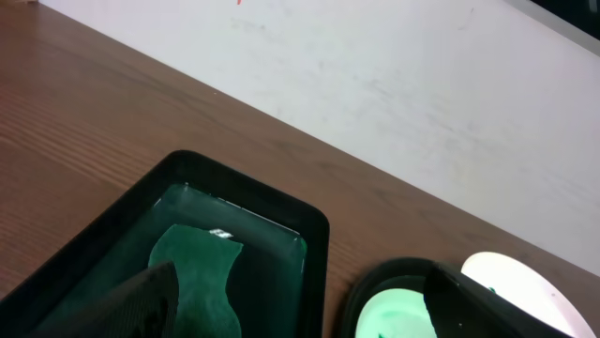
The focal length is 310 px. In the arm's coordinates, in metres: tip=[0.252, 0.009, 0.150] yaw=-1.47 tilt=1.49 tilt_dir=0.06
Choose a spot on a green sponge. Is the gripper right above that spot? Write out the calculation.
Green sponge: at (202, 253)
Where the gripper would land: below the picture
Gap right in the picture ~ -0.025 m
Gap up in the picture ~ 0.110 m
Picture right, in the arm's axes = (cos(yaw), sin(yaw)) = (cos(-1.47), sin(-1.47)) = (0.101, -0.995)
Picture up, in the arm's axes = (-sin(yaw), cos(yaw)) = (0.995, 0.101)
Move = gap right * picture right + gap up * picture up = -0.025 * (0.101, -0.995) + 0.110 * (0.995, 0.101) = (0.107, 0.036) m
New position = tip + move = (0.252, 0.009) + (0.107, 0.036) = (0.359, 0.045) m
Length of the move = sqrt(0.107**2 + 0.036**2) = 0.113 m
Lined up (within 0.02 m)? 0.113 >= 0.02, so no
